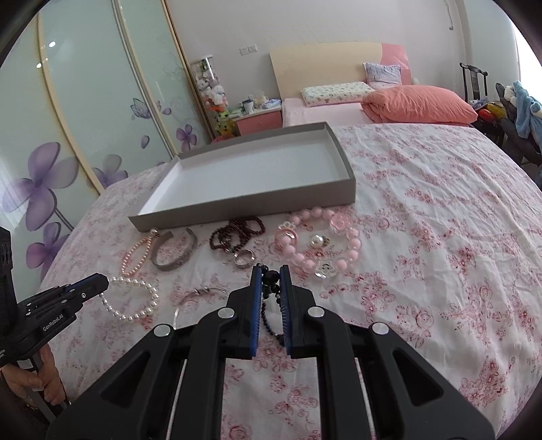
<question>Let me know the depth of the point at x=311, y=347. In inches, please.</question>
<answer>approximately 2.4 inches</answer>
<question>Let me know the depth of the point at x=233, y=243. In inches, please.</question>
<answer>approximately 9.0 inches</answer>
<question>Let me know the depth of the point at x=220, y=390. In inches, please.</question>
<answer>approximately 1.7 inches</answer>
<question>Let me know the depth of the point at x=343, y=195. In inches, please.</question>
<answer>approximately 8.7 inches</answer>
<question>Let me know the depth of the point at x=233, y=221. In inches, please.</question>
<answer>approximately 9.8 inches</answer>
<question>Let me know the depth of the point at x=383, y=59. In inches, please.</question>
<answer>approximately 56.4 inches</answer>
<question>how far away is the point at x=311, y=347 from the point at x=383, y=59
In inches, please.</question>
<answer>approximately 97.3 inches</answer>
